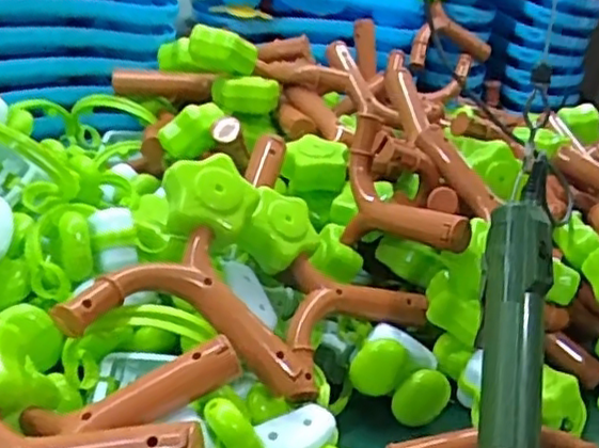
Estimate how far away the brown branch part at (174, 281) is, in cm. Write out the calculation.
Opposite edges: (52, 310), (314, 384)
Actual size: about 18.5 cm
Apparent size = sqrt((314 - 52)^2 + (384 - 310)^2) = 272 px
Focal length: about 720 px
Depth = focal length * actual size / apparent size = 720 * 18.5 / 272 = 49.0 cm
